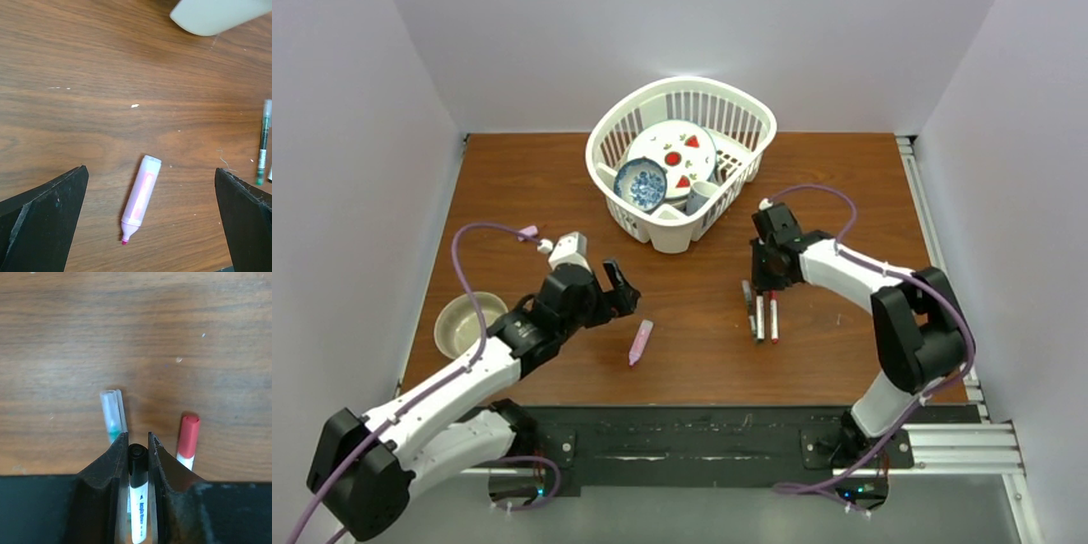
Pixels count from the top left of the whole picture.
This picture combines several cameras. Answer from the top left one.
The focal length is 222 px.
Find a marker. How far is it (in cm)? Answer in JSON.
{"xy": [140, 196], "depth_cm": 24.5}
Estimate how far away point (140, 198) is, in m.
0.245
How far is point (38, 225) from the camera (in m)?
0.091
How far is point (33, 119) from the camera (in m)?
0.207
